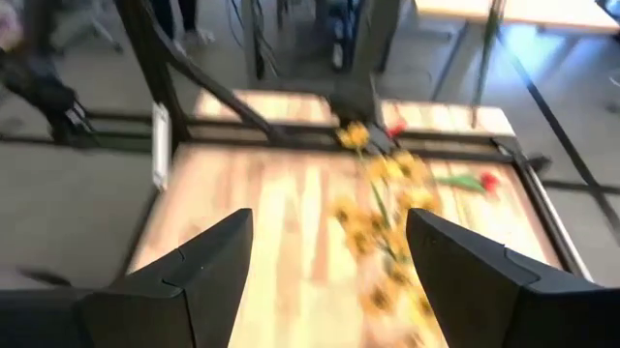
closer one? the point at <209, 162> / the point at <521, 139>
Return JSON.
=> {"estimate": "point at <209, 162>"}
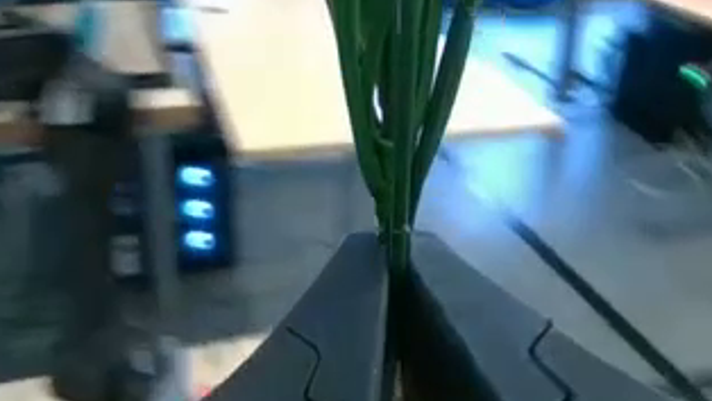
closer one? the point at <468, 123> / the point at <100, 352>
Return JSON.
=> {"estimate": "point at <100, 352>"}
